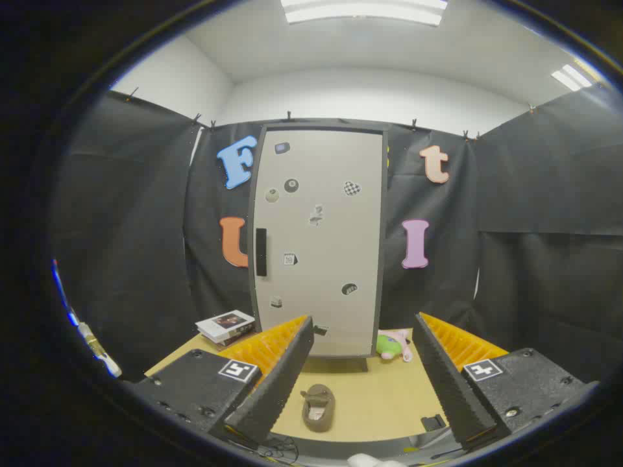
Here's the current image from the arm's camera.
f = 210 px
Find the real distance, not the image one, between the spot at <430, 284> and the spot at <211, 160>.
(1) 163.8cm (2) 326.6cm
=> (1)
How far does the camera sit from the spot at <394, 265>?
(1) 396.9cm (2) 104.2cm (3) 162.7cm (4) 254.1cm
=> (2)
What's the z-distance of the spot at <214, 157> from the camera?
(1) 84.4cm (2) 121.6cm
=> (2)
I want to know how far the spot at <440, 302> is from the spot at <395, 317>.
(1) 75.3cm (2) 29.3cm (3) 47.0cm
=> (2)
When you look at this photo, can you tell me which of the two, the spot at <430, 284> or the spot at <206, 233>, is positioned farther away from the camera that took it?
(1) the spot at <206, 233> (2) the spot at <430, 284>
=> (1)
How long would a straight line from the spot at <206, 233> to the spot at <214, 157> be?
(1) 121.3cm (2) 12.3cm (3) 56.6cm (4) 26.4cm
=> (3)
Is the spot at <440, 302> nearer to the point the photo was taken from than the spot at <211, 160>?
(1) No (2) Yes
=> (2)
